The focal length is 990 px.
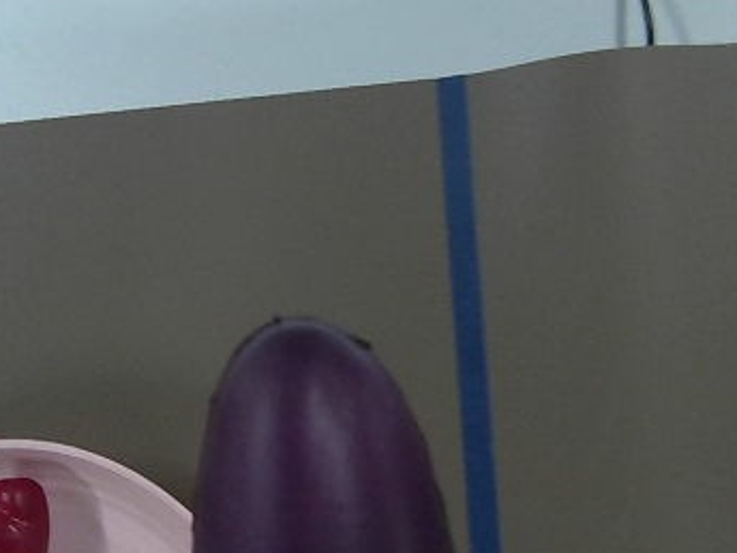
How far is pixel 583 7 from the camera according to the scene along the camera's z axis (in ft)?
1.430

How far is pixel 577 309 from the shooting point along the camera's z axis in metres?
0.347

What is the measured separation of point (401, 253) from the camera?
357 mm

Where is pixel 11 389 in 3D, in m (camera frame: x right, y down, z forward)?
(-0.139, 0.044, 0.374)

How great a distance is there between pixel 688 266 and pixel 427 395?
0.315 feet

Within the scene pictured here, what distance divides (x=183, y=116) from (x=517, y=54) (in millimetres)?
151

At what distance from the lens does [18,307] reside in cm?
37.6

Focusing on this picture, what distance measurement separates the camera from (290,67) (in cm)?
45.6

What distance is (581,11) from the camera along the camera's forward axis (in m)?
0.436

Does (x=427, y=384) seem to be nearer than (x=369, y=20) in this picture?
Yes

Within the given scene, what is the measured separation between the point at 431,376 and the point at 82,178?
0.153 meters

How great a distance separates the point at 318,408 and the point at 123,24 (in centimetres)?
38.0

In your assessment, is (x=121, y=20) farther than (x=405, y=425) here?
Yes

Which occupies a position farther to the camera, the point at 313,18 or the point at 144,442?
the point at 313,18

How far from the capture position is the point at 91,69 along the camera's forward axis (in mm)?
474

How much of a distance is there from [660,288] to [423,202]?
0.275 feet

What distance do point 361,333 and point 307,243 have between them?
3.8 centimetres

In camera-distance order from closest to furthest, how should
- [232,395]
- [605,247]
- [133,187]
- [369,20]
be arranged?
[232,395], [605,247], [133,187], [369,20]

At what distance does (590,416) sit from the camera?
34.4 cm

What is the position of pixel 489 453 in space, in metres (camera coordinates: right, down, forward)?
(0.041, 0.061, 0.347)

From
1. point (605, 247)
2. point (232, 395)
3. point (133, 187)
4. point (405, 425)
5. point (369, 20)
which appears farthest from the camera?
point (369, 20)

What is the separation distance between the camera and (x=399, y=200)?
0.359 m

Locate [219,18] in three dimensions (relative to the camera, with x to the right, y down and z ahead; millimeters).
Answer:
(-70, -122, 466)
